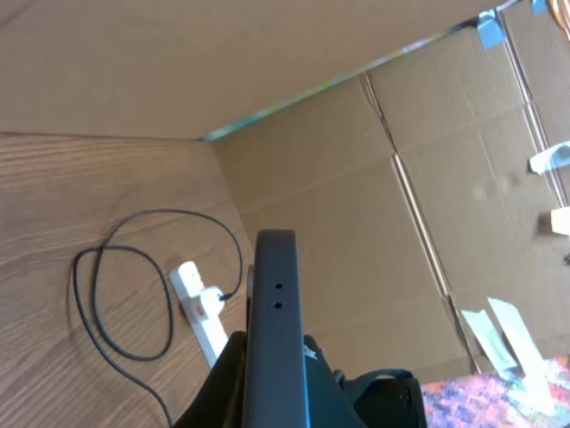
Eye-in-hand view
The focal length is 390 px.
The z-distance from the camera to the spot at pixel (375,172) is 38in.
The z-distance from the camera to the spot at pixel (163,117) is 27in.
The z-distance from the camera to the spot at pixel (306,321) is 42in.
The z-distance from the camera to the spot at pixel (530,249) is 35in.
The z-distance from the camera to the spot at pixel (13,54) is 13in.
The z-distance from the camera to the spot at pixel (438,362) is 39in.
